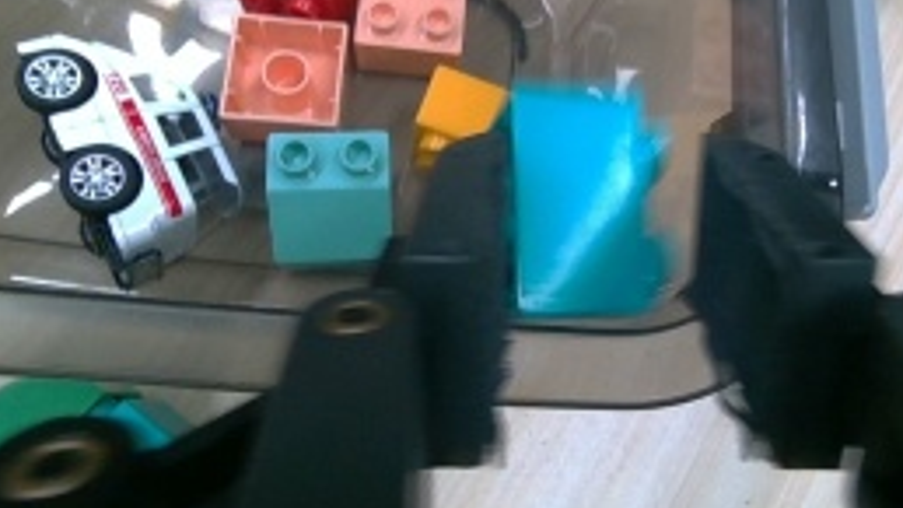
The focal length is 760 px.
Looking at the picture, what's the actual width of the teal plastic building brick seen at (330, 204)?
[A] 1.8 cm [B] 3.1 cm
[B] 3.1 cm
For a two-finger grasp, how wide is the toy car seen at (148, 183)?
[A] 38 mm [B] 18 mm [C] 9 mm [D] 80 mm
[A] 38 mm
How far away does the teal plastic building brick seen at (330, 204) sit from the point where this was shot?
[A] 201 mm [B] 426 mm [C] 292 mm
[A] 201 mm
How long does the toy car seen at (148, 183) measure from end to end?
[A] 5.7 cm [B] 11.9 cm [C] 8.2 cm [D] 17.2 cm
[A] 5.7 cm
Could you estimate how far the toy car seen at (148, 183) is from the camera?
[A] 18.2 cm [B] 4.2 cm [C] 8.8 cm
[A] 18.2 cm
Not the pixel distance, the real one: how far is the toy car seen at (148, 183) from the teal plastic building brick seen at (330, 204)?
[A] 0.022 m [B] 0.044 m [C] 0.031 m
[B] 0.044 m
